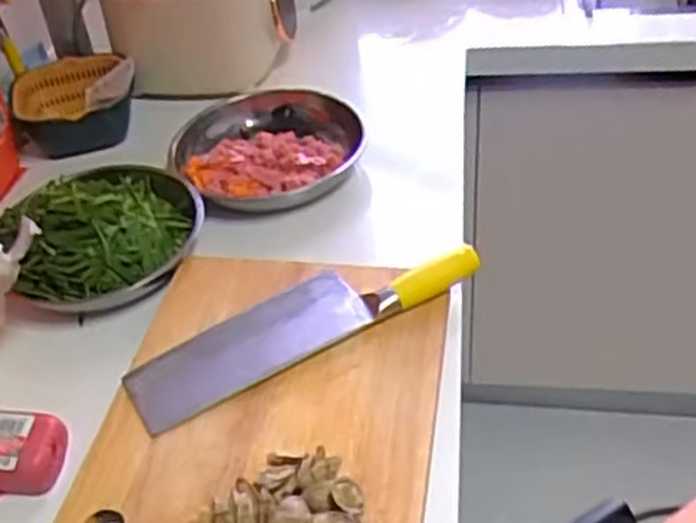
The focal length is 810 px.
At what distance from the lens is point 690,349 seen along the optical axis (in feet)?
4.785

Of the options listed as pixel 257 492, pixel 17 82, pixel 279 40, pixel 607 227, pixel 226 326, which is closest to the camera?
pixel 257 492

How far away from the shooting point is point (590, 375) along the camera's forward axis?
1.496 meters

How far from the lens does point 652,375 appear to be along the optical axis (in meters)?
1.498

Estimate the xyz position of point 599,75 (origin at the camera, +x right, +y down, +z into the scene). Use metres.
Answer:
(0.353, -0.262, 1.167)

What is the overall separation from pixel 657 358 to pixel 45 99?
1.102 m

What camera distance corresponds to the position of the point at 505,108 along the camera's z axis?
1.163 m

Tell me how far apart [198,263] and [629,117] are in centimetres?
68.4

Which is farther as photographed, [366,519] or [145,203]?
[145,203]

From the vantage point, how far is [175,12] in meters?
1.032

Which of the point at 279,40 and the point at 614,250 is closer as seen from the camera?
the point at 279,40

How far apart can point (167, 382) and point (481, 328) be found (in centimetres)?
81.8

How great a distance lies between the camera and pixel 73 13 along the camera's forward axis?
3.453 ft

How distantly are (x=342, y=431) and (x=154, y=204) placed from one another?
358mm

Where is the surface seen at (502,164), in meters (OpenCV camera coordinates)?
(0.220, -0.138, 1.169)

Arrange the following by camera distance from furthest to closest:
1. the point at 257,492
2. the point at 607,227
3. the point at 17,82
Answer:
the point at 607,227 > the point at 17,82 > the point at 257,492

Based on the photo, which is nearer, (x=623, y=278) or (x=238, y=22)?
(x=238, y=22)

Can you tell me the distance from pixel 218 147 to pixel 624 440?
1227 mm

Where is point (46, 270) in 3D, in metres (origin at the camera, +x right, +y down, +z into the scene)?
(-0.282, 0.009, 0.744)

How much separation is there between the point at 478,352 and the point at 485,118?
1.465ft

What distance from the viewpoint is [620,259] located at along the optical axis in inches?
51.53

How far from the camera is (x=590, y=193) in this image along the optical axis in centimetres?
119.7

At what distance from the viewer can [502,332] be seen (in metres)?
1.390
